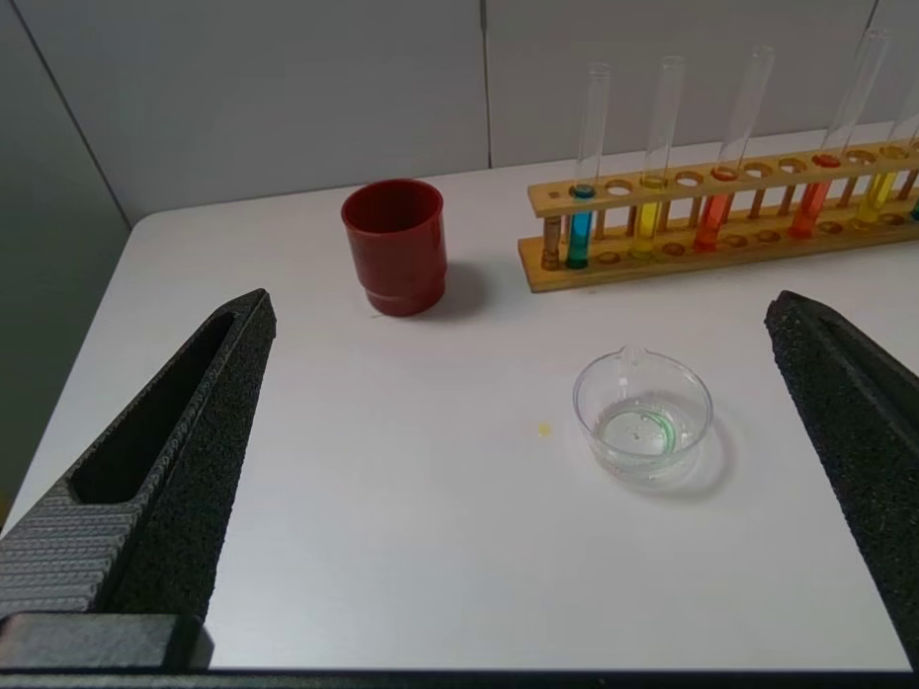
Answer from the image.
If you measured the opaque red cup with a tape, what would you get along its longest side (mm)? -> 114
How far off is the wooden rack seen at column 754, row 241 from the opaque red cup seen at column 393, row 208 (mm)? -> 322
Determine whether the opaque red cup is wider than 40 mm. -> yes
